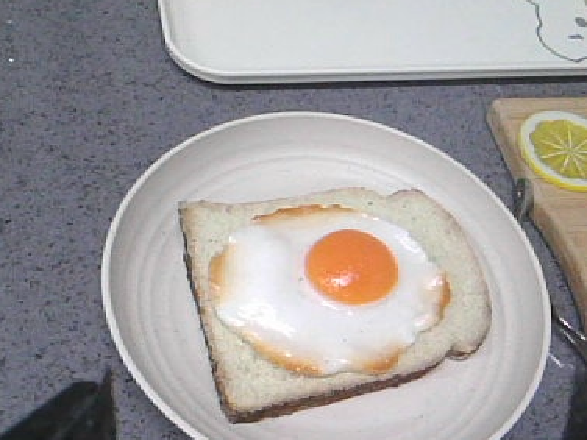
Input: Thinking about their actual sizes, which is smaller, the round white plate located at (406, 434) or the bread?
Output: bread
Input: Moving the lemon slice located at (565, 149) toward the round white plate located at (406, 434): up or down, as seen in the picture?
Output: down
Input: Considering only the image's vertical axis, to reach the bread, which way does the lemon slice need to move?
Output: down
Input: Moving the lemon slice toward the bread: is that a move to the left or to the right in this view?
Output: left
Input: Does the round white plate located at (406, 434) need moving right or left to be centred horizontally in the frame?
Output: left
